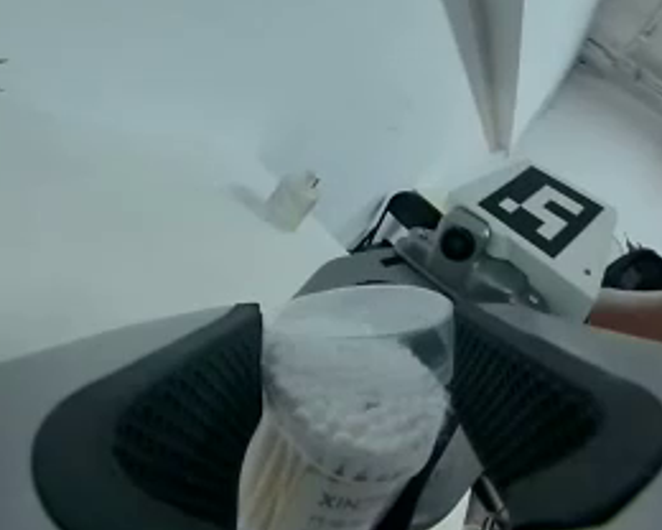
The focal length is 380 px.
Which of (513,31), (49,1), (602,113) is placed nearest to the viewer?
(49,1)

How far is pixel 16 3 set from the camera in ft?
0.832

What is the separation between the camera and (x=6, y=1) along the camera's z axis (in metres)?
0.245

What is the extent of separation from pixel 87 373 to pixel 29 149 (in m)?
0.374

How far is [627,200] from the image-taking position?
3696mm

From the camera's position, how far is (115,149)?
0.440 meters

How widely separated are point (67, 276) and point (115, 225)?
91 mm

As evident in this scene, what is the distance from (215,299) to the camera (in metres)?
0.405

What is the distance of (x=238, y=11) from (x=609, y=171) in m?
4.631

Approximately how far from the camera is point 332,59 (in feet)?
2.244

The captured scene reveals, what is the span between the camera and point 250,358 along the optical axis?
120mm

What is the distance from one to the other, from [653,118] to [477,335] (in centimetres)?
516.5

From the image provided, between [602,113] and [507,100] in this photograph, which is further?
[602,113]

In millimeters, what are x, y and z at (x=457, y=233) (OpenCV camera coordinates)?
(63, -14, 191)

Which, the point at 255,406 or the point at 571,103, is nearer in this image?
the point at 255,406

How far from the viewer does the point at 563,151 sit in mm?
3775

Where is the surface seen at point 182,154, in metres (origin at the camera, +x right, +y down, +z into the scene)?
(-0.232, -0.159, 0.560)
